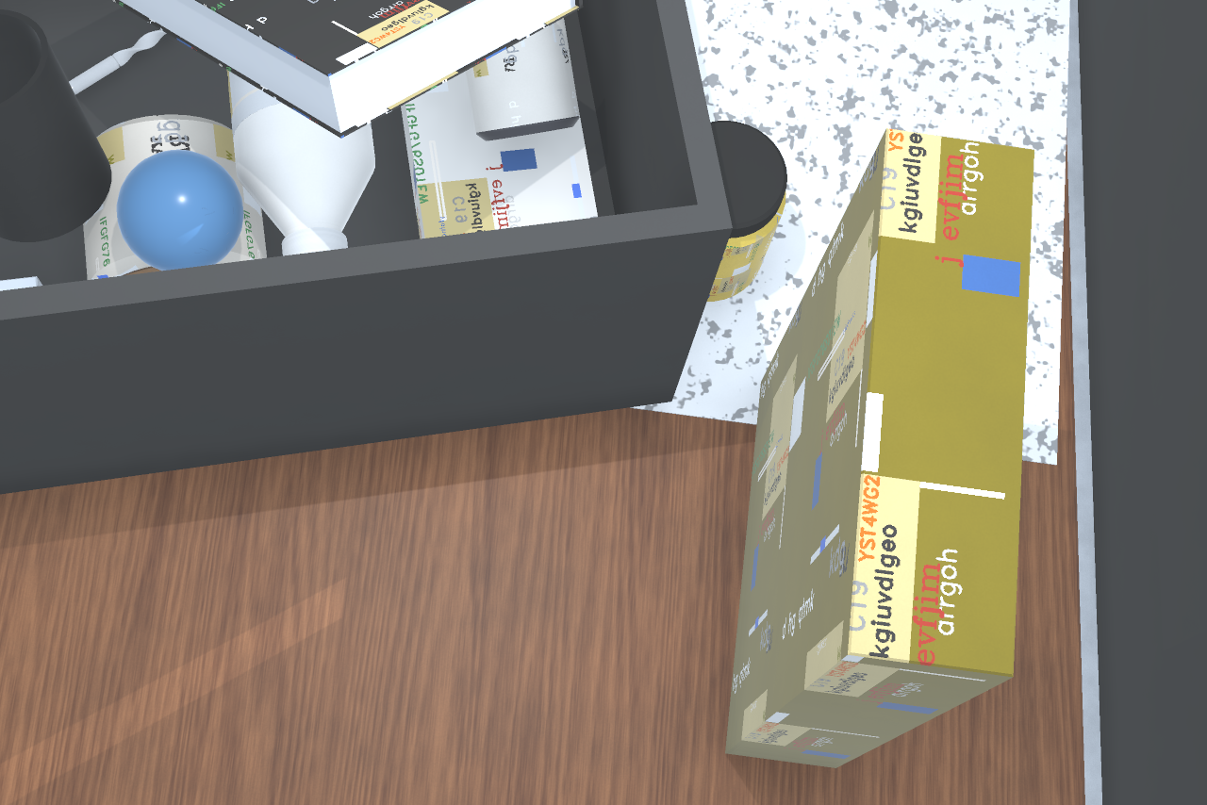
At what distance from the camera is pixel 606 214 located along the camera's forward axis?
89.5 centimetres

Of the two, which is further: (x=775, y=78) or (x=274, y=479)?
(x=775, y=78)

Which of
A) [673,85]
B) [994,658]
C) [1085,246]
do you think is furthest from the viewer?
[1085,246]

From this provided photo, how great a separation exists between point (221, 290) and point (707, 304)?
0.324 metres

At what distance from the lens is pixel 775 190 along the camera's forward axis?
0.804 metres

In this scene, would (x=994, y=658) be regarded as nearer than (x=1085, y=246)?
Yes

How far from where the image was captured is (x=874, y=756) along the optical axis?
32.12 inches

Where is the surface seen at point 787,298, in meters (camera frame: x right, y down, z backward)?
(0.100, -0.057, -0.890)

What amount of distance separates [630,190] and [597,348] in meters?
0.104

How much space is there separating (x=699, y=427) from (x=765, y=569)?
0.126 metres

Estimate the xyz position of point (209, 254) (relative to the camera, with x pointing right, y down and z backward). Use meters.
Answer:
(-0.179, -0.067, -0.743)

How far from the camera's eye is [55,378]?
2.263 feet

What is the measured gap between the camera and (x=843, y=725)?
0.681 meters

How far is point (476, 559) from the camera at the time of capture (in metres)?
0.833

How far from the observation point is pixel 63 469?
806 millimetres

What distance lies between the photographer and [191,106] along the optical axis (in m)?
0.898

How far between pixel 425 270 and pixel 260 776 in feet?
0.953
